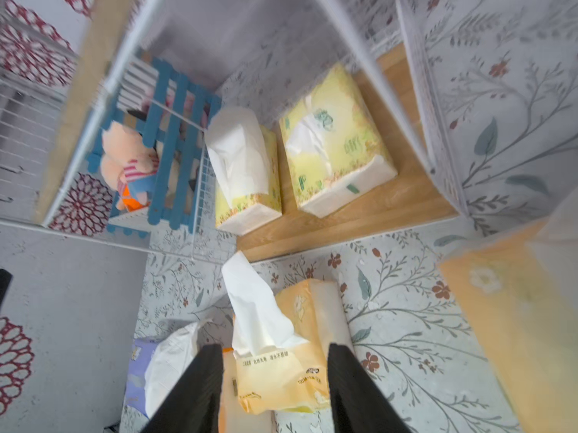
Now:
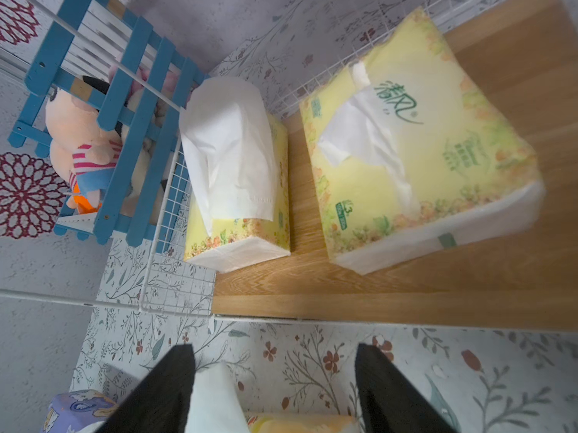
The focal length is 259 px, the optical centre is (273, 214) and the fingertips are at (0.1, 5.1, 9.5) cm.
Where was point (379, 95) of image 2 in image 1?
[315, 117]
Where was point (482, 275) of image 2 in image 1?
[377, 206]
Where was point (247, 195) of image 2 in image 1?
[251, 179]
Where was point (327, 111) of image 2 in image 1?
[292, 125]
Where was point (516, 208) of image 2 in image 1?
[377, 168]
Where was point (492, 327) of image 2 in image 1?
[381, 231]
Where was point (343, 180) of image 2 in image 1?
[300, 164]
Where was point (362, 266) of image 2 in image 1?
[318, 211]
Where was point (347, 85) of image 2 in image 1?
[302, 109]
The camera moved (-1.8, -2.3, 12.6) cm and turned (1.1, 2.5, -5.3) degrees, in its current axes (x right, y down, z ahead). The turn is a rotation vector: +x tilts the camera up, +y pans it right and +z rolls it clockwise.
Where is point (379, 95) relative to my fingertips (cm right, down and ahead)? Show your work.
In image 1: (315, 117)
Lens distortion: small
Without the rotation = (315, 117) rotated by (-1.1, -2.5, 5.3) degrees = (312, 127)
Disparity in x = 312 − 379 = -67 px
Pixels from centre = 312 − 273 = 39 px
Depth = (focal length × move right − pixels from centre × move ahead) ÷ disparity = (259 × (-1.8) − 39 × 12.6) ÷ (-67) = (-466.2 − 491.4) ÷ (-67) = -957.6 ÷ (-67) = 14.3 cm
Right of the camera ≈ 5.9 cm
Down from the camera ≈ -6.1 cm
From the fingertips = (right, down, depth) − fingertips = (5.9, -6.1, 14.3) − (0.1, 5.1, 9.5) = (5.8, -11.2, 4.8) cm
Would closing now pinch that exact spot? no
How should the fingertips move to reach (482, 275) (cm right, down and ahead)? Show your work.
In image 1: (377, 206)
Lens distortion: small
Without the rotation = (377, 206) rotated by (-1.1, -2.5, 5.3) degrees = (364, 220)
Disparity in x = 364 − 482 = -118 px
Pixels from centre = 364 − 273 = 91 px
Depth = (focal length × move right − pixels from centre × move ahead) ÷ disparity = (259 × (-1.8) − 91 × 12.6) ÷ (-118) = (-466.2 − 1146.6) ÷ (-118) = -1612.8 ÷ (-118) = 13.7 cm
Right of the camera ≈ 11.1 cm
Down from the camera ≈ 3.0 cm
From the fingertips = (right, down, depth) − fingertips = (11.1, 3.0, 13.7) − (0.1, 5.1, 9.5) = (11.0, -2.1, 4.2) cm
Would closing now pinch that exact spot? no
